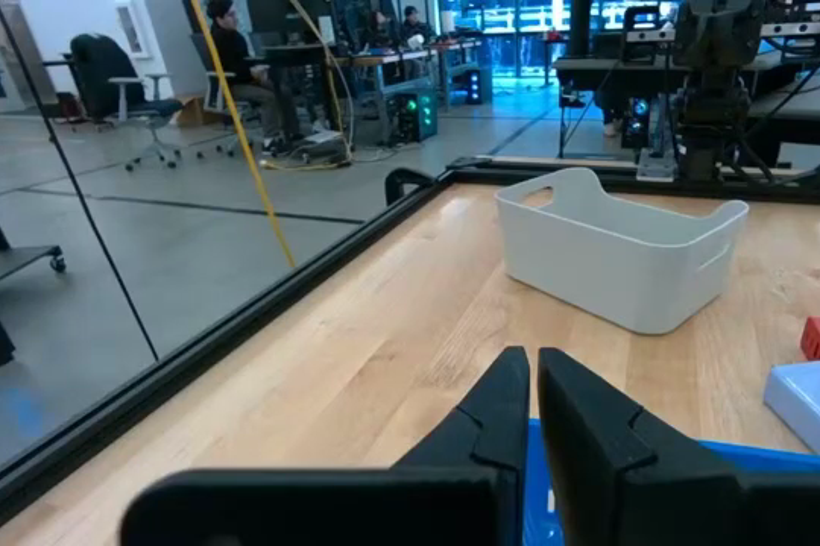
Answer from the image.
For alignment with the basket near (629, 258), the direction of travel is right.
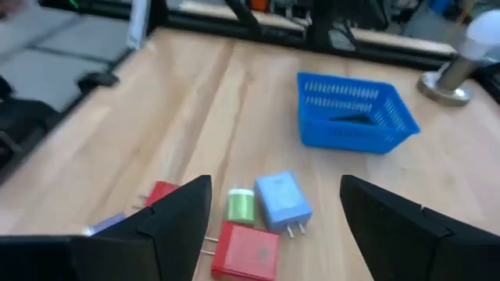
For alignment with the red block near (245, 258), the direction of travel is left.
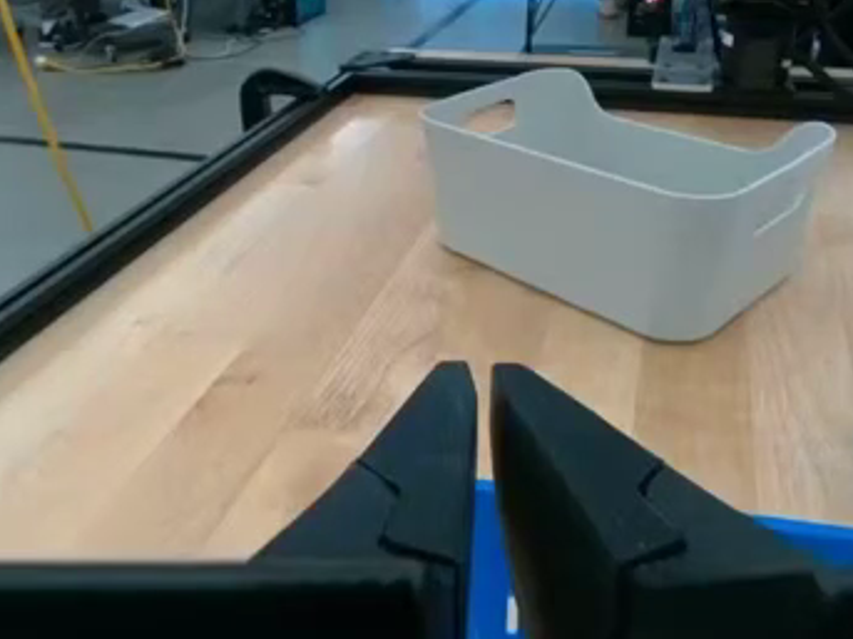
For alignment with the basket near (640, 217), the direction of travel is right.
